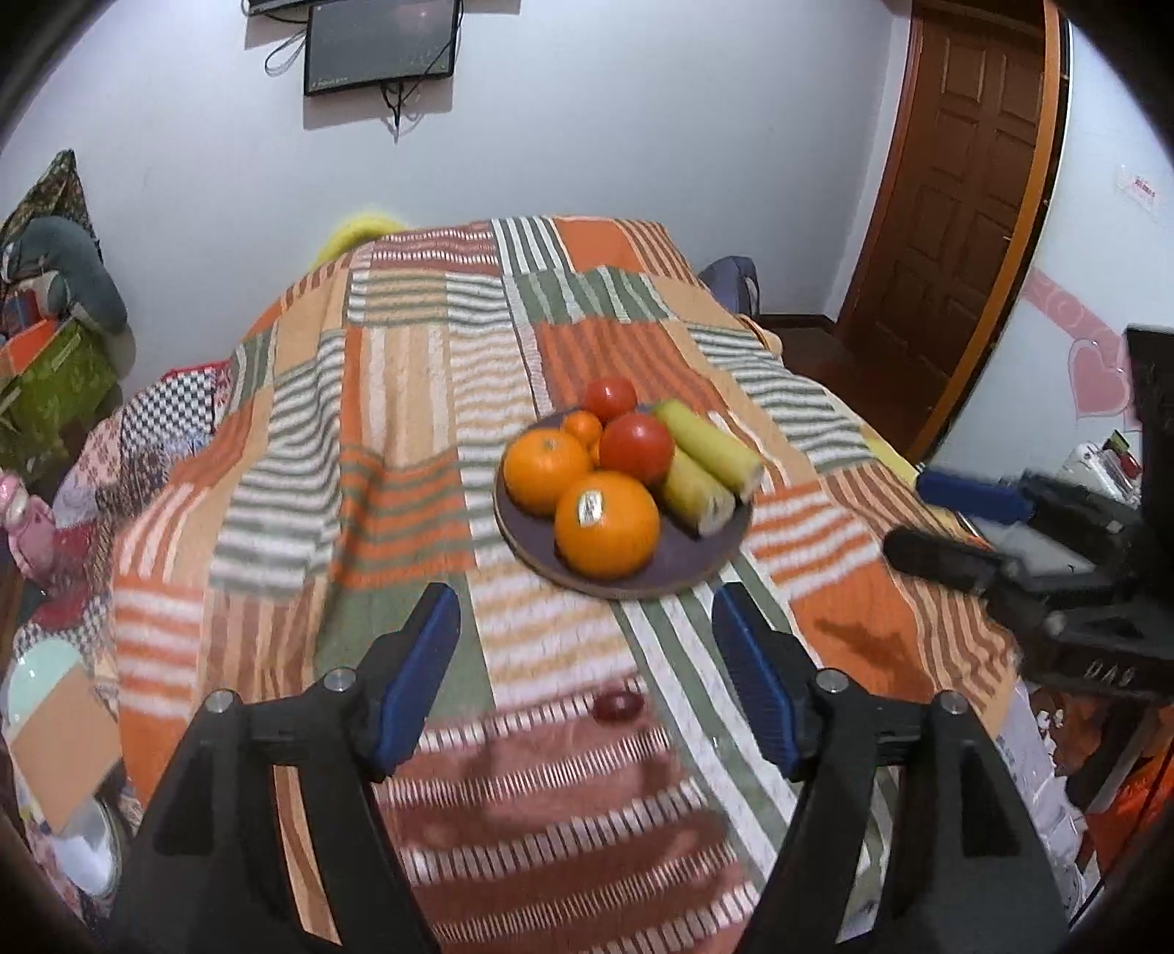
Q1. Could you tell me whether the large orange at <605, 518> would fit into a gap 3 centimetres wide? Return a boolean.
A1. false

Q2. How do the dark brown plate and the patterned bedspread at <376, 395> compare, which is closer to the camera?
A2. the dark brown plate

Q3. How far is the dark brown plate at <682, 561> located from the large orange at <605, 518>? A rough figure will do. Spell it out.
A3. seven centimetres

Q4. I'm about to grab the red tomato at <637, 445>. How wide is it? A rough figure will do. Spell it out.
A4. five centimetres

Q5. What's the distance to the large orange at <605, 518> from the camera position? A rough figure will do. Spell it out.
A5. twenty-six centimetres

